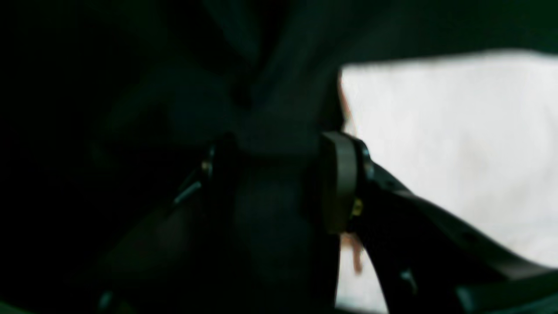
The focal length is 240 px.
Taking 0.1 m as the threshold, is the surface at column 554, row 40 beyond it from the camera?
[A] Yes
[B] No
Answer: A
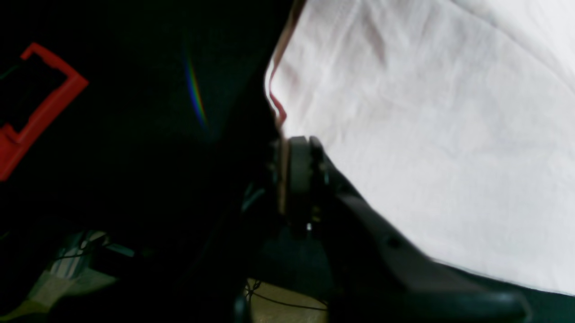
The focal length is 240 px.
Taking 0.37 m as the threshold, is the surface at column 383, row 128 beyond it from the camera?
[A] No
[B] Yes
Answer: A
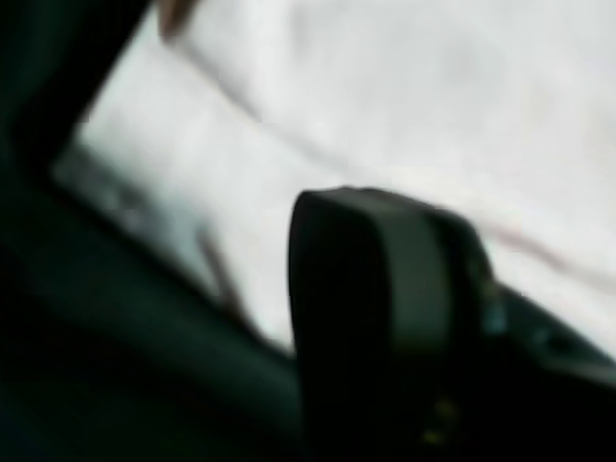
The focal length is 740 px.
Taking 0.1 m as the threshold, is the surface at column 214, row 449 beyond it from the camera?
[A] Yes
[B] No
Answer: A
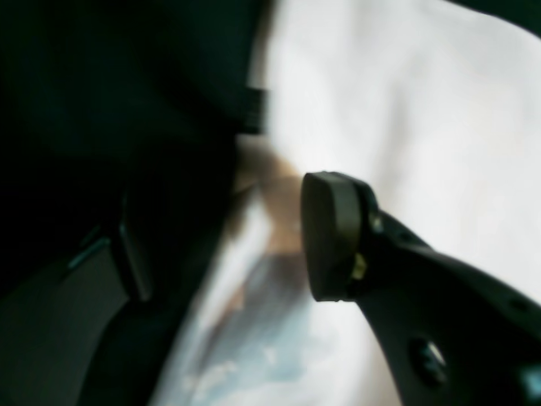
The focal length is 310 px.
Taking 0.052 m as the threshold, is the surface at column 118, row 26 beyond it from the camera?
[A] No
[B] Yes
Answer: B
